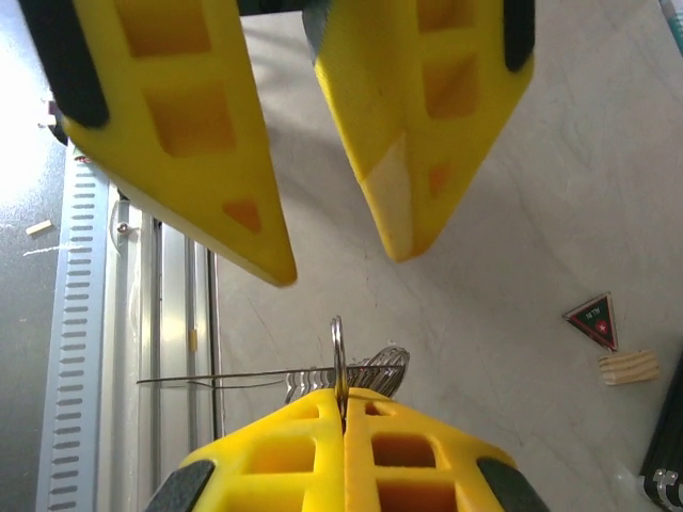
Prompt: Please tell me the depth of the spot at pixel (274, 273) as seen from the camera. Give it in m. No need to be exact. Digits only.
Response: 0.07

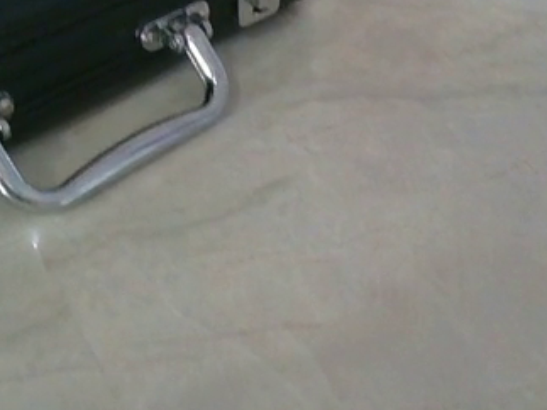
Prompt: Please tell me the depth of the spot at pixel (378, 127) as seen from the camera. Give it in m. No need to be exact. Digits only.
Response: 0.29

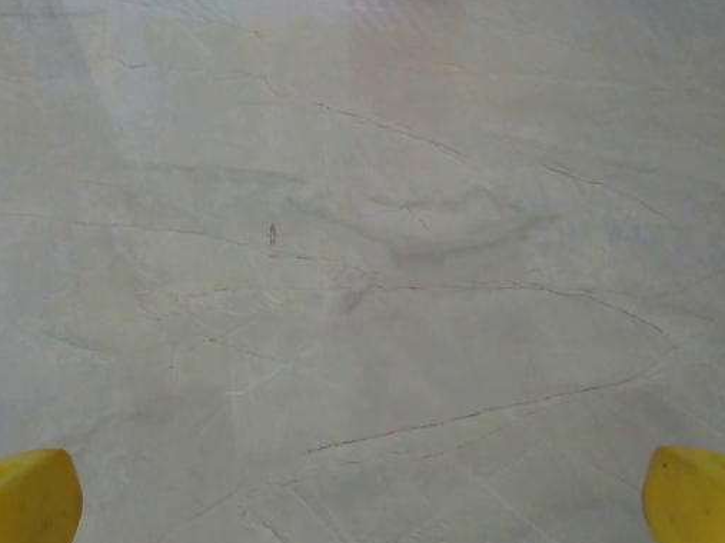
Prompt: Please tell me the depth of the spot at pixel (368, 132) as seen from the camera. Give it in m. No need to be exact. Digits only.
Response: 0.24

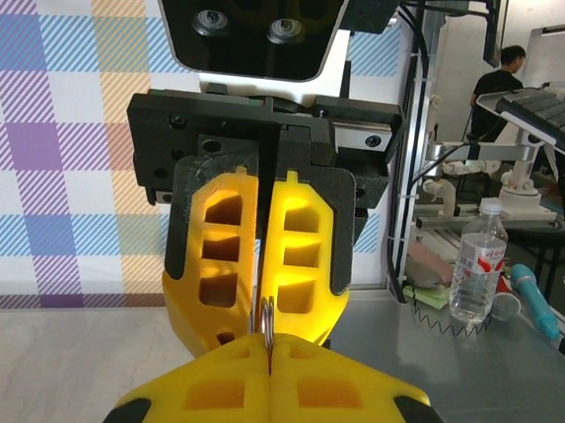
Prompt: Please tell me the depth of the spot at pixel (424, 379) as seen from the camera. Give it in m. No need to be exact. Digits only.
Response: 0.59

